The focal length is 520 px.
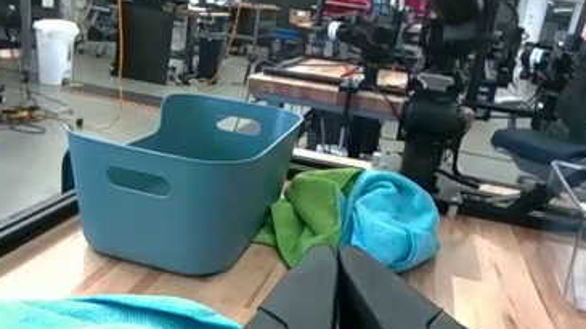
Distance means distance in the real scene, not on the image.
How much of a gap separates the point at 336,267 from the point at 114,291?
1.290ft

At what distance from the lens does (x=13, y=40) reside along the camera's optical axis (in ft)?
16.69

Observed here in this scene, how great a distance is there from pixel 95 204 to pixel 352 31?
136.4 cm

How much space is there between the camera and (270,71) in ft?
6.60

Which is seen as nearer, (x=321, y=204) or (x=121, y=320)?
(x=121, y=320)

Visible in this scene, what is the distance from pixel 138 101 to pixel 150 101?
110 mm

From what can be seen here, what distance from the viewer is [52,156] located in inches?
132.87

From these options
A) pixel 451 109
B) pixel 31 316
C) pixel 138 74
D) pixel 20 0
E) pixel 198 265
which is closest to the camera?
pixel 31 316

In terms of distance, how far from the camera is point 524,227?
72.3 cm

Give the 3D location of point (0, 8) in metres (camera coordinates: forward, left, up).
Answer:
(4.861, 2.728, 1.451)

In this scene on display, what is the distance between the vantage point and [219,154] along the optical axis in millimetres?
707

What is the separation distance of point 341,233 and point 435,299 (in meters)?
0.11

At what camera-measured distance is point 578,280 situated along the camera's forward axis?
0.50m

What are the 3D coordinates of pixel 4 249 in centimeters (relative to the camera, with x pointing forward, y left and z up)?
(47.5, 26.7, -7.9)

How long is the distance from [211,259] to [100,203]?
0.11 metres

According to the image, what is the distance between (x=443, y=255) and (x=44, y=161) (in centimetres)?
318.5

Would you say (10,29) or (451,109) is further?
(10,29)

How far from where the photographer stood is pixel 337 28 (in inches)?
66.27

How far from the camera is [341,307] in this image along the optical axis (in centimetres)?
8.9

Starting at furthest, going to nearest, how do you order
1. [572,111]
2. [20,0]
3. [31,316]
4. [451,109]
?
1. [20,0]
2. [572,111]
3. [451,109]
4. [31,316]

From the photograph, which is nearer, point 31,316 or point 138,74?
point 31,316

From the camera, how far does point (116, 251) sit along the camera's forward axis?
48.8cm

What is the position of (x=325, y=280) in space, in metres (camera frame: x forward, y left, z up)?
(0.085, -0.005, -0.019)
